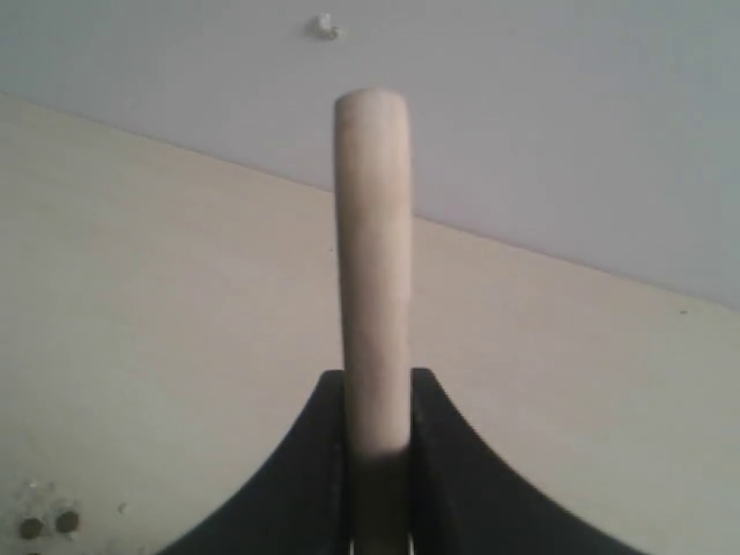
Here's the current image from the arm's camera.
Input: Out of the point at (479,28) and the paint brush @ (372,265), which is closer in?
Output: the paint brush @ (372,265)
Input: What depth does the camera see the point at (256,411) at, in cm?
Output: roughly 28.6 centimetres
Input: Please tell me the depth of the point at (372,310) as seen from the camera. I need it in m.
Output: roughly 0.080 metres
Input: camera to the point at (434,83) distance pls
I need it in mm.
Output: roughly 383 millimetres
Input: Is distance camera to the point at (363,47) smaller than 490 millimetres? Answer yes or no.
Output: yes
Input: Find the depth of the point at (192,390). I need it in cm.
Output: roughly 29.3 centimetres
